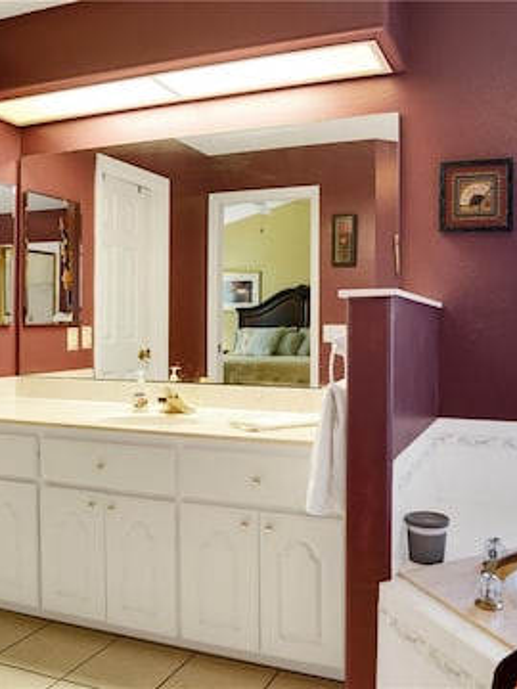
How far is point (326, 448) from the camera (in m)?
1.659
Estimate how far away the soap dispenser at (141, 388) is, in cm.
270.3
